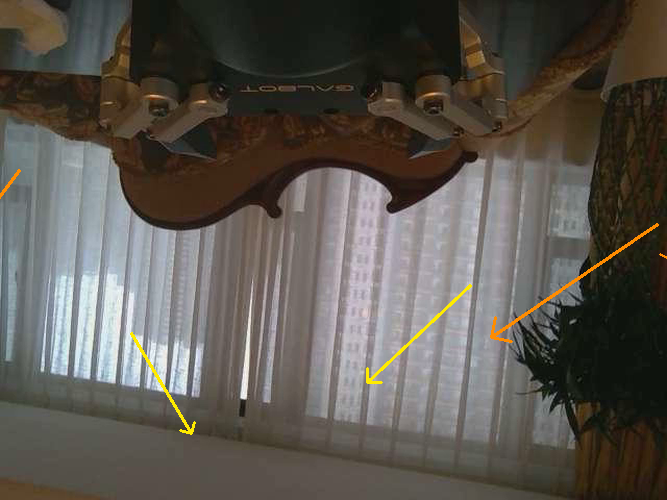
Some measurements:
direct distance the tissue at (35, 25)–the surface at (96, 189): 2.5 m.
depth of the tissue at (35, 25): 0.5 m.
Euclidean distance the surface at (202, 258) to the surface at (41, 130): 1.4 m.
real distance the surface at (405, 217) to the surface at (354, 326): 0.7 m.
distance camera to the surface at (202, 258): 2.6 m.
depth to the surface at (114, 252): 2.7 m.
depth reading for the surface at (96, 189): 2.7 m.
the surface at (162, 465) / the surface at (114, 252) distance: 1.4 m.
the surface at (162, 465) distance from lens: 2.0 m.
